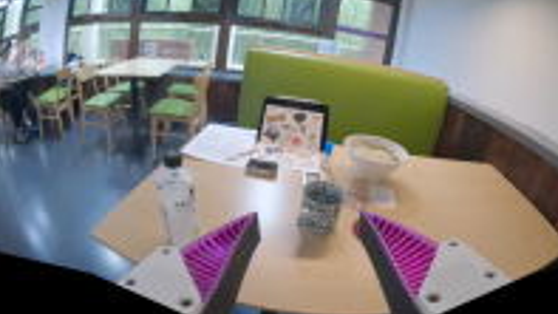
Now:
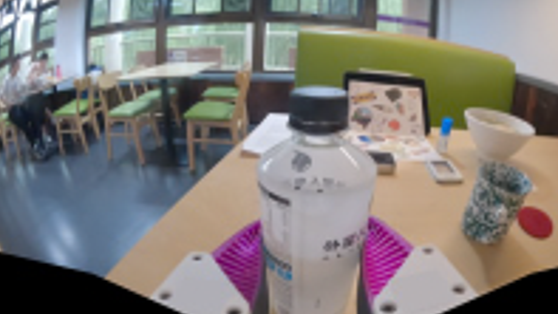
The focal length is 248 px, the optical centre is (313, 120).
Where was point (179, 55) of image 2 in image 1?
[151, 47]
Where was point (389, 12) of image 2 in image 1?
[349, 24]
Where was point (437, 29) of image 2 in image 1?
[394, 43]
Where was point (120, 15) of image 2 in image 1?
[100, 6]
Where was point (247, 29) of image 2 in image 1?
[215, 29]
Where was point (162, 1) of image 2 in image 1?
out of view
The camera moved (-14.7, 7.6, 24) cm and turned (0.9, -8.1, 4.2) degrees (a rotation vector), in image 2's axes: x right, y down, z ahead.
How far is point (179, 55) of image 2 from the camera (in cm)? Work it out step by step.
Match in image 1: (151, 47)
Lens distortion: too large to triangulate
Depth by eye ≈ 287.0 cm
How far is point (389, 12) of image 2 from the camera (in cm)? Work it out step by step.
Match in image 1: (349, 24)
Lens distortion: too large to triangulate
Depth by eye ≈ 290.4 cm
